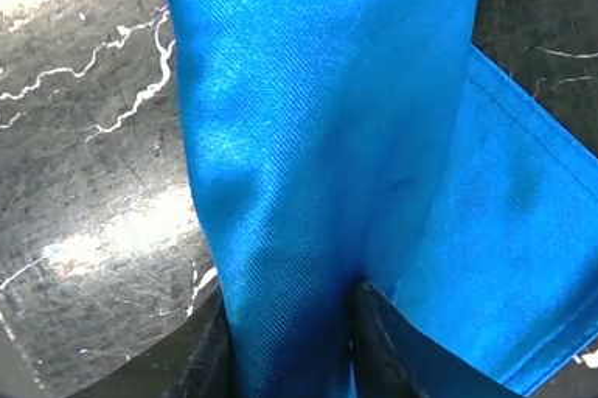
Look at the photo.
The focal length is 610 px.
[request] The gripper needs to line up with the blue cloth near column 362, row 146; what side-to-side move does that take?
[reply] 0.013 m to the right
